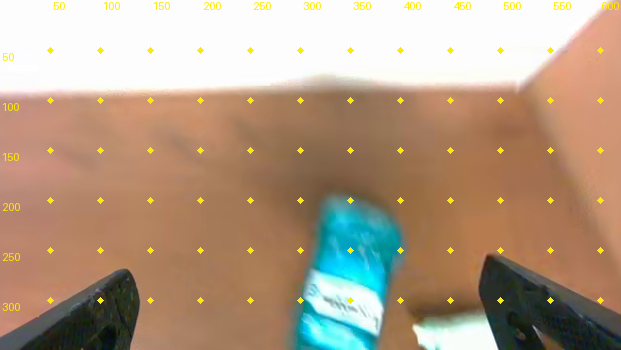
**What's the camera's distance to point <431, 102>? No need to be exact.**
Point <431, 102> sits about 44 cm away.

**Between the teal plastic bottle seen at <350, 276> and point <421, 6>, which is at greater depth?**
Point <421, 6> is the more distant one.

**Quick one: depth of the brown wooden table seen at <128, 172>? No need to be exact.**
I'd estimate 32 cm.

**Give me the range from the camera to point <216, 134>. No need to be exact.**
Around 36 cm.

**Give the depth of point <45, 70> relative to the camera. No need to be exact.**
Somewhere near 31 cm.

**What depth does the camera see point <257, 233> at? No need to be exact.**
About 32 cm.

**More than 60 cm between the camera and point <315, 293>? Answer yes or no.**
No.

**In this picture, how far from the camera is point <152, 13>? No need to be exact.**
The depth is 28 cm.

